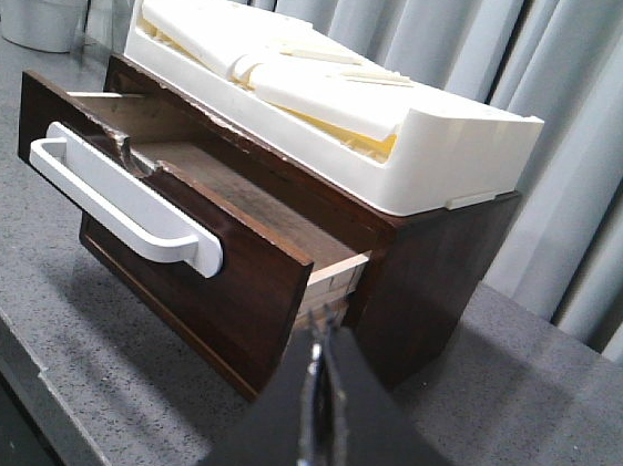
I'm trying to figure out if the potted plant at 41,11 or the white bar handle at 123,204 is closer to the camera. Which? The white bar handle
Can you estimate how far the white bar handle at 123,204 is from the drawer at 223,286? 99 mm
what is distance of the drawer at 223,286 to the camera 355 mm
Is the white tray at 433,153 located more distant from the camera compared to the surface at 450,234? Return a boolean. False
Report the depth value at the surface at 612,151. 713 mm
